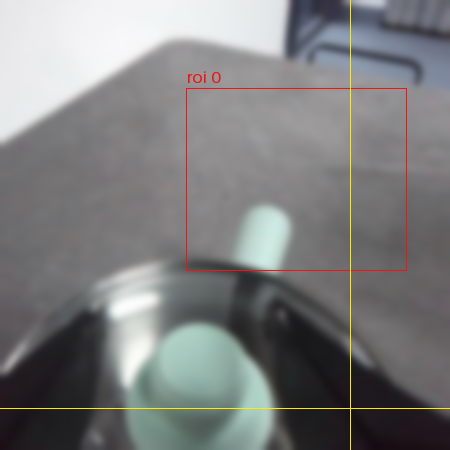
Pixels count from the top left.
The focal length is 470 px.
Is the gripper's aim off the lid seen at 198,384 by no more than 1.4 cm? no
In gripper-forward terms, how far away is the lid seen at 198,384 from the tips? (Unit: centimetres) about 0.7 cm
